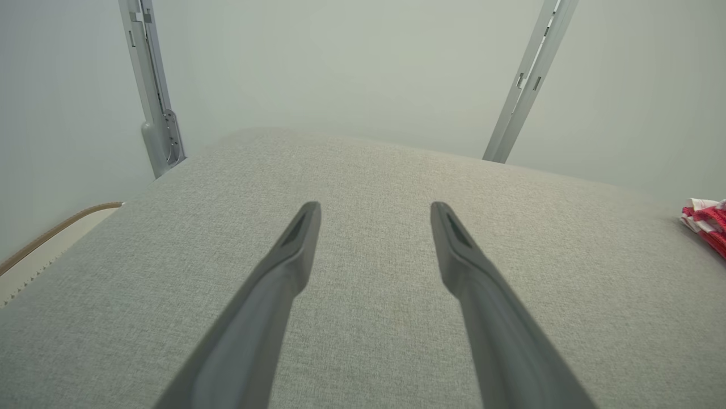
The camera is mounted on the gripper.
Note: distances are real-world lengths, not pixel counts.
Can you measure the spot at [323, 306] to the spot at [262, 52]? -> About 0.735 meters.
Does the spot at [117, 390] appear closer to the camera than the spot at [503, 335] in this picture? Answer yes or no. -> no
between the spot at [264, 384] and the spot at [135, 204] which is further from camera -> The spot at [135, 204] is the more distant one.
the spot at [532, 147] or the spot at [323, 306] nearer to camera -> Should be the spot at [323, 306].
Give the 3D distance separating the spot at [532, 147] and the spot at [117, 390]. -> approx 0.953 meters
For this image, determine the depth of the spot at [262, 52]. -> Depth: 0.733 meters.
